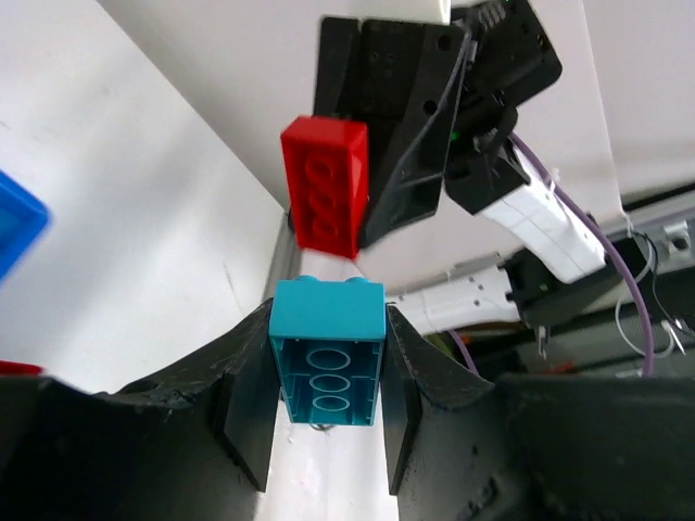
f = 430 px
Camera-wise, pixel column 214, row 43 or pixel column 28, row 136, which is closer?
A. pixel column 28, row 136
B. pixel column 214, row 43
A
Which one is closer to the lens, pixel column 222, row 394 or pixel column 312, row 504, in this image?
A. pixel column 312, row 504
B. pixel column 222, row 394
B
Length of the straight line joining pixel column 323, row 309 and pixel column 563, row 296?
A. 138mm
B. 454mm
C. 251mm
B
